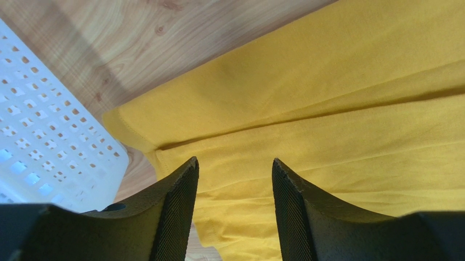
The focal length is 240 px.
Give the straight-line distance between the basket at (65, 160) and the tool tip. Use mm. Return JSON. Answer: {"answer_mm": 137}
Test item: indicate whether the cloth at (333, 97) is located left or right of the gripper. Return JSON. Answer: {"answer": "right"}
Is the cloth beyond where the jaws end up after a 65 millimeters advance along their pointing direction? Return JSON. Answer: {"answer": false}
